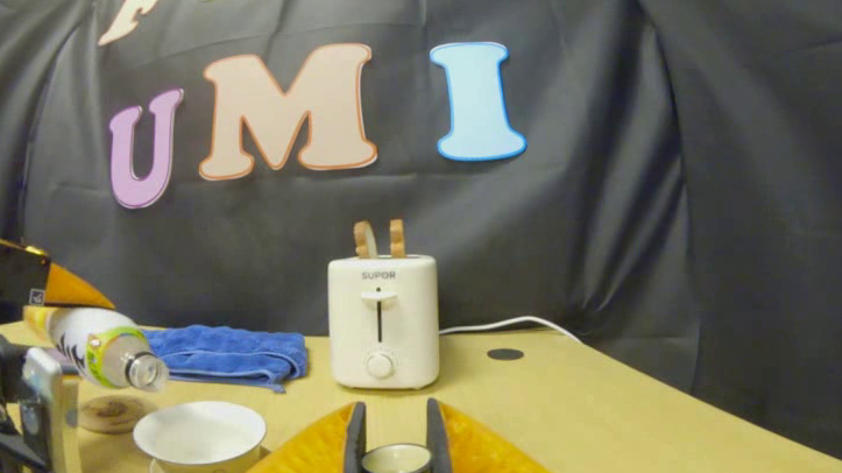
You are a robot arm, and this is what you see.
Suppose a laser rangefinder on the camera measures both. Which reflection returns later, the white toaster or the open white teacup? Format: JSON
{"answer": "the white toaster"}
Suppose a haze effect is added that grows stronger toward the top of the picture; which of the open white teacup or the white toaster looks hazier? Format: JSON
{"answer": "the white toaster"}
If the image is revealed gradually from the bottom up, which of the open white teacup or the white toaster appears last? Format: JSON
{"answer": "the white toaster"}
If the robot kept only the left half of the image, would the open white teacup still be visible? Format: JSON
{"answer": "yes"}
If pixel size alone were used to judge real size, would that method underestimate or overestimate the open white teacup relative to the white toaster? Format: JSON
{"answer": "overestimate"}
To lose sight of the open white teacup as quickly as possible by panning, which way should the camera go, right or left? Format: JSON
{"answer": "right"}
